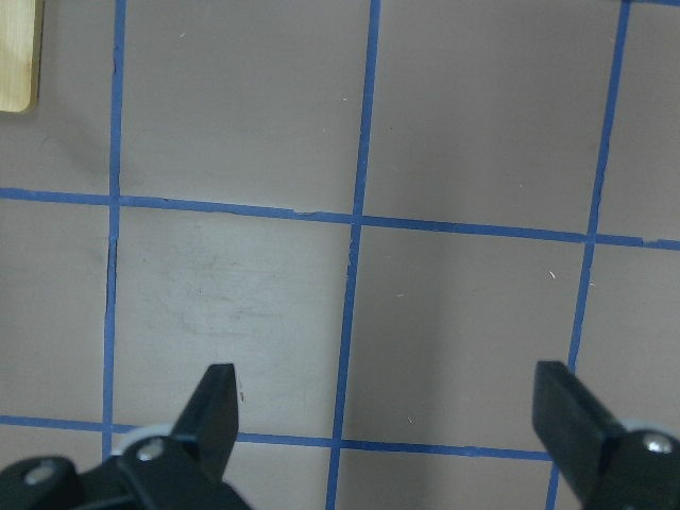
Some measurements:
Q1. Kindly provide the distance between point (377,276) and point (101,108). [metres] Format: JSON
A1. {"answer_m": 0.312}

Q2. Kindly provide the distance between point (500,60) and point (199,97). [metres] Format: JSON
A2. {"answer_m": 0.292}

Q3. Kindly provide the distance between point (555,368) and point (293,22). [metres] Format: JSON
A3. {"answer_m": 0.430}

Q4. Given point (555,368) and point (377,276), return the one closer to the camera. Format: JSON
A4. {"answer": "point (555,368)"}

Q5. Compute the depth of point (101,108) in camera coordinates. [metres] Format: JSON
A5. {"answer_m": 0.473}

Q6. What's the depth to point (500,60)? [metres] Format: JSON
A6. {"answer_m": 0.479}

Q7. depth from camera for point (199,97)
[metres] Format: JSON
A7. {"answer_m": 0.475}

